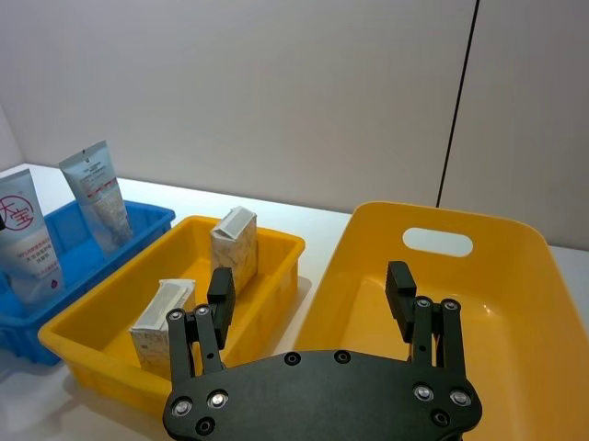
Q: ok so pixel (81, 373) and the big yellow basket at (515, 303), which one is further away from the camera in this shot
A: The big yellow basket at (515, 303).
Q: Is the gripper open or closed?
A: The gripper is open, with its two fingers apart.
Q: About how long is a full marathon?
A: A full marathon is about 42.2 kilometres long.
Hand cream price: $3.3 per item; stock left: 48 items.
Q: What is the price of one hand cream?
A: $3.3 per item
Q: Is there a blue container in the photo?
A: Yes, there is a blue container on the left.
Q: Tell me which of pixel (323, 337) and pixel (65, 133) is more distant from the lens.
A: Pixel (65, 133).
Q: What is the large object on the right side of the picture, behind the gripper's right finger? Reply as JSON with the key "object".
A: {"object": "yellow plastic bin"}
